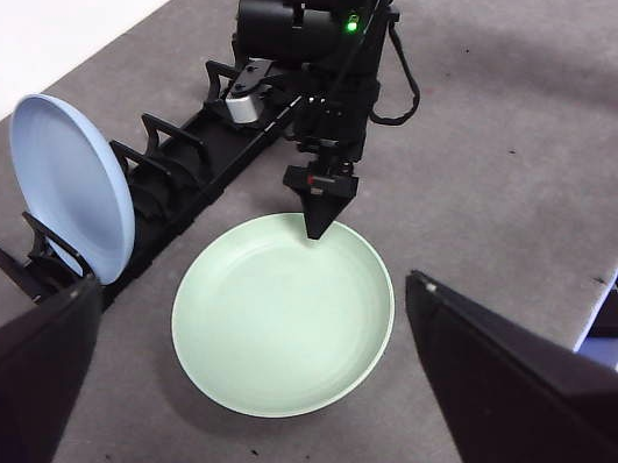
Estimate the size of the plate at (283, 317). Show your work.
Actual size: about 20.0 cm
Edges: (182, 366), (383, 265)
Size in pixels = sqrt((383 - 182)^2 + (366 - 265)^2) = 225 px
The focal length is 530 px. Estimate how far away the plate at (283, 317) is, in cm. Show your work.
Distance from the camera = focal length * actual size / size in pixels = 530 * 20.0 / 225 = 47.1 cm
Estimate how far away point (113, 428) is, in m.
0.463
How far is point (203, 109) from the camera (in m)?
0.698
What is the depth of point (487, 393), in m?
0.097
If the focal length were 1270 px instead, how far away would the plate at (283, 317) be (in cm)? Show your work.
Distance from the camera = focal length * actual size / size in pixels = 1270 * 20.0 / 225 = 112.9 cm
